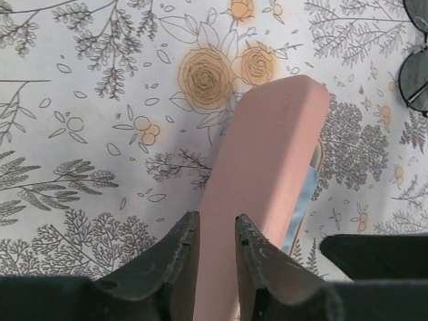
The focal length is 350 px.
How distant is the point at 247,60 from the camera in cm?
24.1

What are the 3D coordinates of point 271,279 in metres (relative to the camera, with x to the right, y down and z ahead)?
(0.013, 0.027, 0.078)

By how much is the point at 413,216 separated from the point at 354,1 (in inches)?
8.21

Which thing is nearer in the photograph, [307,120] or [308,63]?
[307,120]

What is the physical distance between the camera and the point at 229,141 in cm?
21.1

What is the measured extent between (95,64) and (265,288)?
165 millimetres

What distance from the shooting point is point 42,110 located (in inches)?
7.26

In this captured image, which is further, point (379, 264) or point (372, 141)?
point (372, 141)

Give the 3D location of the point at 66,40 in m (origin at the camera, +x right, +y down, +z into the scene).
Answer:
(-0.077, -0.063, 0.188)

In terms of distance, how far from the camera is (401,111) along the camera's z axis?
0.32m

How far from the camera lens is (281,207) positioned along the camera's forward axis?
155 millimetres

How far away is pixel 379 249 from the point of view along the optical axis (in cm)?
23.1

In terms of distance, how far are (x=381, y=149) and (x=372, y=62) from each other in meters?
0.08

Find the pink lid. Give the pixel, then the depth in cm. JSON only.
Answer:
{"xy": [266, 150], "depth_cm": 17.2}

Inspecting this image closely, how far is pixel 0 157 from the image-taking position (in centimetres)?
17.6

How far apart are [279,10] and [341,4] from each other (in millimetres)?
63

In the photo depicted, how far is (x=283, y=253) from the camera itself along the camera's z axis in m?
0.10

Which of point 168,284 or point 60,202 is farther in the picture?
point 60,202
